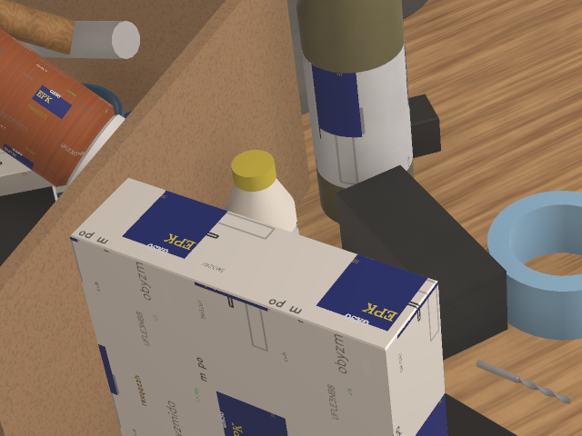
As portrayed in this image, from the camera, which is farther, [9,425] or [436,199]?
[436,199]

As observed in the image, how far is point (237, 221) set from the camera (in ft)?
2.788

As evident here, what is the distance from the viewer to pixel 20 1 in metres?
1.286

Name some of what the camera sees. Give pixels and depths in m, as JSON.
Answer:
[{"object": "block", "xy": [427, 249], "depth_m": 1.137}, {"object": "jar", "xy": [49, 114], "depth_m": 1.048}]

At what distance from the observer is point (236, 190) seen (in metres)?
1.115

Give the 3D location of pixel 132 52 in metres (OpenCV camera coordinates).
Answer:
(-0.113, -0.118, 1.137)

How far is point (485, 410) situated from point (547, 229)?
6.50 inches

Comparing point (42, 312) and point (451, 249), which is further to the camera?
point (451, 249)

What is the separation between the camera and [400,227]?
115.7 centimetres

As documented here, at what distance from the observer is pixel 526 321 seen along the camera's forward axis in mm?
1137

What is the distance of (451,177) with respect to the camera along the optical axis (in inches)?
50.52

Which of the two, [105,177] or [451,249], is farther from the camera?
[451,249]

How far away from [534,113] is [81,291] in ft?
1.623

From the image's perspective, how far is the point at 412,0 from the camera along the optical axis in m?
1.447

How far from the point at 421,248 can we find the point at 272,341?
1.122ft

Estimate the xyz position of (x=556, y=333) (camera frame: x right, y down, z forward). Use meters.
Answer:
(0.188, 0.082, 1.133)

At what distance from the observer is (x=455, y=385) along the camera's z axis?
1.115 meters

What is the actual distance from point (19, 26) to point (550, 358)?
438mm
